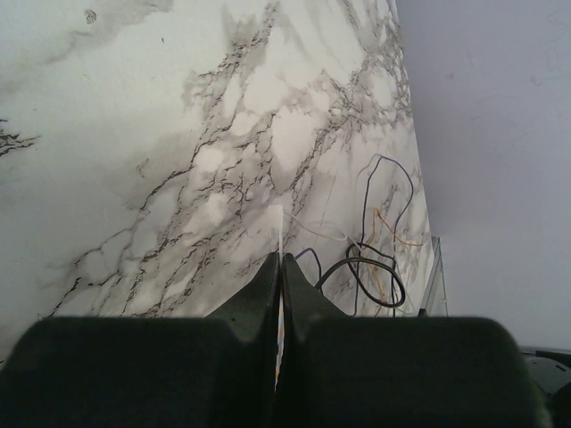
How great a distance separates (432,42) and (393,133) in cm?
23.1

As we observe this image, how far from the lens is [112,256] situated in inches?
5.40

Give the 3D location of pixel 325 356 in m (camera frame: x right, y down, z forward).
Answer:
(0.004, 0.013, 0.032)

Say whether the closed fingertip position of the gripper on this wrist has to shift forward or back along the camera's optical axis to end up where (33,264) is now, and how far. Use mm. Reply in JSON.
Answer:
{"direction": "back", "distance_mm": 36}

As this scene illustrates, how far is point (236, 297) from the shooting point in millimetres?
95

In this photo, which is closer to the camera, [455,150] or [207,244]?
[207,244]

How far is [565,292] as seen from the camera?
0.657 m

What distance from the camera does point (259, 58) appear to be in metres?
0.225

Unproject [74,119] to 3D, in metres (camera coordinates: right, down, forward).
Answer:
(-0.077, -0.035, 0.127)

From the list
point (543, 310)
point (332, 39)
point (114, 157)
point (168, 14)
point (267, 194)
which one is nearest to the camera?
point (114, 157)

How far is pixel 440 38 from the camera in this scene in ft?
1.891

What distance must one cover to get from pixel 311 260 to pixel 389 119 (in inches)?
10.96

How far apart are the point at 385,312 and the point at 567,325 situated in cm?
52.6

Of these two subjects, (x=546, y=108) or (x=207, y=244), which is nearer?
(x=207, y=244)

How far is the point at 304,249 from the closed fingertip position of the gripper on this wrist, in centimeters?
11.4

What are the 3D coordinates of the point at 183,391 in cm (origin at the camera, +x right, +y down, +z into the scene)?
(-0.9, 1.5, 3.0)

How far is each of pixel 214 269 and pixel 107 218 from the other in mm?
64

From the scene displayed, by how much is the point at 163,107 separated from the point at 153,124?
0.036 feet

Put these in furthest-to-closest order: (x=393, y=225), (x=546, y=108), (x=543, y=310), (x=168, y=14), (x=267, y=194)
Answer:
(x=543, y=310) → (x=546, y=108) → (x=393, y=225) → (x=267, y=194) → (x=168, y=14)

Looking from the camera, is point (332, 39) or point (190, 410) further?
point (332, 39)

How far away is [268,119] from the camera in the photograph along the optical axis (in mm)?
231

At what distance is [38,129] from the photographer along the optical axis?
0.384 ft

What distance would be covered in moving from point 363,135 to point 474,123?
0.345 metres

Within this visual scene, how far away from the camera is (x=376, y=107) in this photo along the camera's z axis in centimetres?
42.3

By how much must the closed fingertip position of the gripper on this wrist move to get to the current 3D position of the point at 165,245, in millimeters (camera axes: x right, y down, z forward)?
(-48, -4, 9)

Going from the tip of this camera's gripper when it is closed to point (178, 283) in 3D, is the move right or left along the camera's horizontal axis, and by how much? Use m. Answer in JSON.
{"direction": "left", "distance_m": 0.044}

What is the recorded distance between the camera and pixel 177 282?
16.3cm
